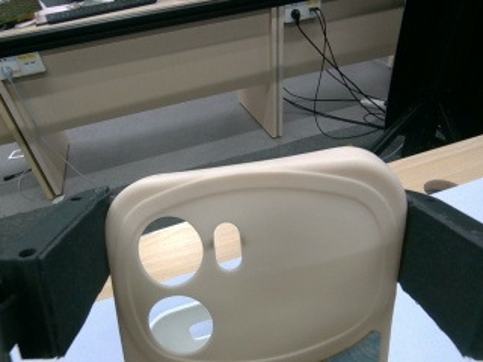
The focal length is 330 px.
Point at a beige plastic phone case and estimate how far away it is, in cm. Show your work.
Position in the image: (314, 205)
Edges: (109, 254), (399, 254)
Size in the image = 399 − 109 = 290 px
Real size ≈ 7.9 cm
Distance from the camera = focal length × real size ÷ size in the image = 330 × 7.9 ÷ 290 = 9.0 cm
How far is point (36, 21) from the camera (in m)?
1.293
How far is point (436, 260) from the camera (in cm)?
7.8
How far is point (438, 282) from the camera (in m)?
0.078
